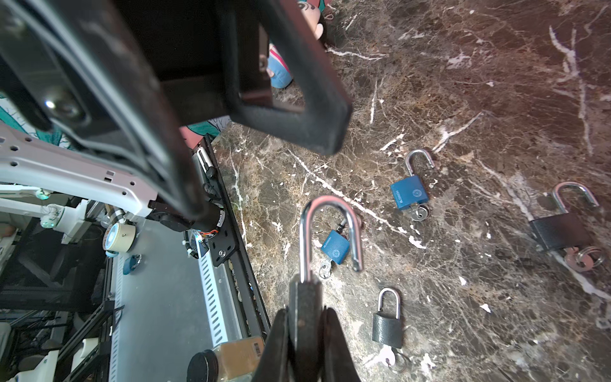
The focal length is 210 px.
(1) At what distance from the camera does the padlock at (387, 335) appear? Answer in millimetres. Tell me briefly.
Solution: The z-distance from the camera to the padlock at (387, 335) is 245mm.
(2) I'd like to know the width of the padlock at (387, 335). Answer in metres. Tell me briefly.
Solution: The span of the padlock at (387, 335) from edge to edge is 0.030m.
